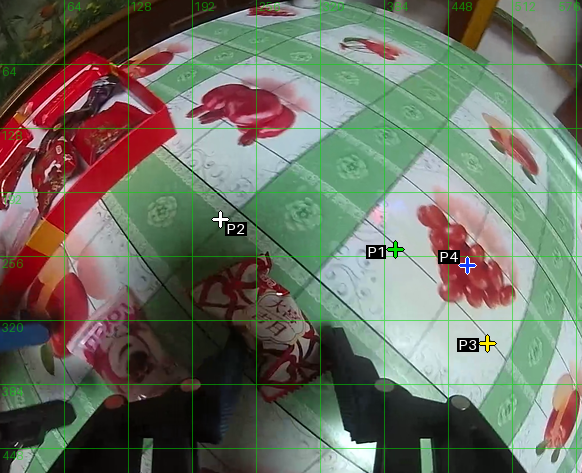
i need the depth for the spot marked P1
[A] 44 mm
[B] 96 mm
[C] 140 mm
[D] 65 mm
C
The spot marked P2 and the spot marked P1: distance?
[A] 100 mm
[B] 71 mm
A
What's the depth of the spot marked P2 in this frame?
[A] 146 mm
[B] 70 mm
A
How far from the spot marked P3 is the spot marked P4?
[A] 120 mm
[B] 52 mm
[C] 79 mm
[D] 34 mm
B
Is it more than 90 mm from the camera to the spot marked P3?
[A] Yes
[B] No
A
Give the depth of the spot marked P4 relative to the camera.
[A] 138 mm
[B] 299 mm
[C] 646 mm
A
